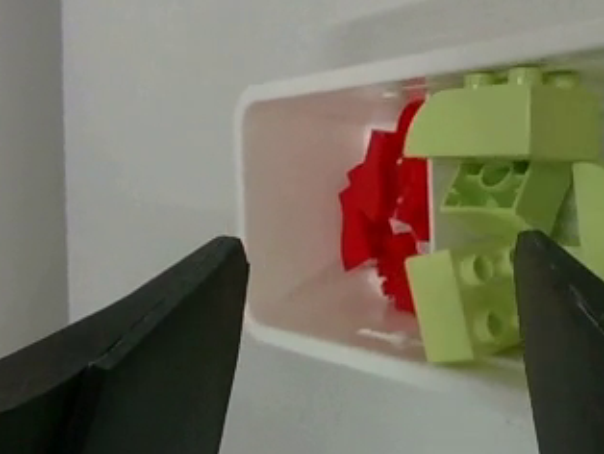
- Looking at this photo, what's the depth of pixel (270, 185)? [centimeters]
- 30.9 centimeters, roughly.
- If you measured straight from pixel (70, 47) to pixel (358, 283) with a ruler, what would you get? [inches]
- The distance is about 16.5 inches.
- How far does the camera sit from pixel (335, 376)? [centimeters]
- Somewhere near 36.8 centimeters.
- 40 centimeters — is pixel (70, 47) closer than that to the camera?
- Nope
